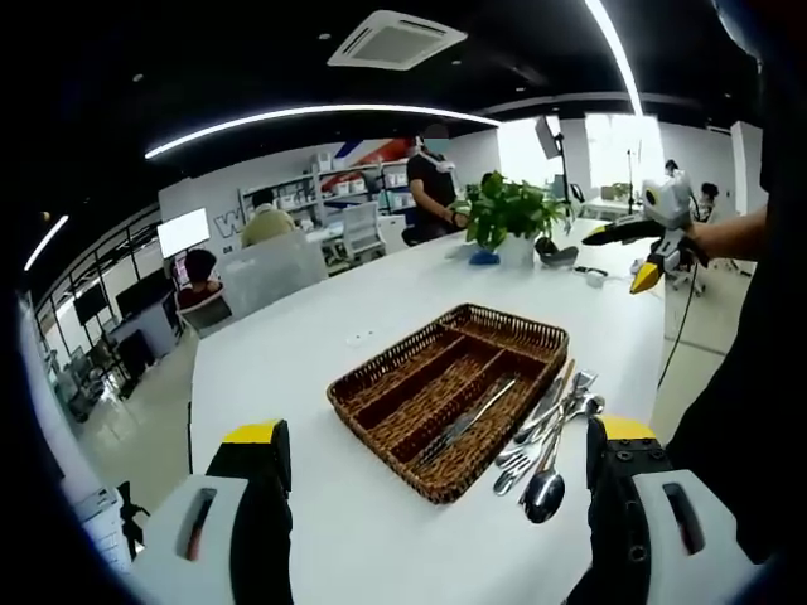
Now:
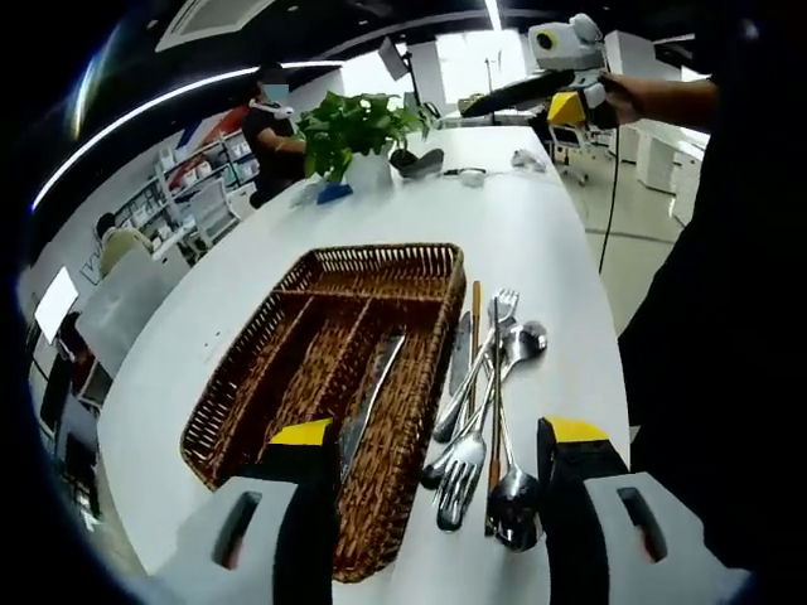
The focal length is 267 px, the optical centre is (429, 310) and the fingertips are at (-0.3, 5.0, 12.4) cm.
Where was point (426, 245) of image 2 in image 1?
[548, 326]
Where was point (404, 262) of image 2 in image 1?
[529, 333]
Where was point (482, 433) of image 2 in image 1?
[543, 444]
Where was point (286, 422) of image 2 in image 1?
[420, 404]
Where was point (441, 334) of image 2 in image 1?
[539, 384]
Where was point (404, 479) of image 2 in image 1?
[486, 455]
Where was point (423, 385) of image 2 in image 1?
[517, 408]
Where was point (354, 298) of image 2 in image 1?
[493, 346]
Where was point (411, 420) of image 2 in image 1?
[503, 425]
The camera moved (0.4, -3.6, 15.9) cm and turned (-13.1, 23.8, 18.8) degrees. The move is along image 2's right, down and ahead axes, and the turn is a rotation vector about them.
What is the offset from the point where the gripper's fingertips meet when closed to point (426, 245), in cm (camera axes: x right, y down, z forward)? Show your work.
In image 1: (548, 326)
Lens distortion: small
With the camera's turn undone = (548, 326) rotated by (13.1, -23.8, -18.8) degrees = (422, 247)
Disparity in x = 422 - 426 = -4 px, too small to triangulate
Estimated depth ≈ 33.1 cm
Right of the camera = (x - centre x) · depth / focal length = (426 - 429) · 33.1 / 267 = -0.4 cm
Down from the camera = (y - centre y) · depth / focal length = (245 - 310) · 33.1 / 267 = -8.1 cm
Offset = (right, down, depth) - fingertips = (-0.4, -8.1, 33.1) - (-0.3, 5.0, 12.4) = (-0.1, -13.1, 20.7) cm
If I closed now, would that point be between the fingertips? no
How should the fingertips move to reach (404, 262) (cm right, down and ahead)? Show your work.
In image 1: (529, 333)
Lens distortion: small
With the camera's turn undone = (529, 333) rotated by (13.1, -23.8, -18.8) degrees = (408, 258)
Disparity in x = 408 - 404 = 4 px, too small to triangulate
Estimated depth ≈ 35.7 cm
Right of the camera ≈ -3.5 cm
Down from the camera ≈ -6.4 cm
Offset = (right, down, depth) - fingertips = (-3.5, -6.4, 35.7) - (-0.3, 5.0, 12.4) = (-3.2, -11.4, 23.3) cm
If I closed now, would that point be between the fingertips? no
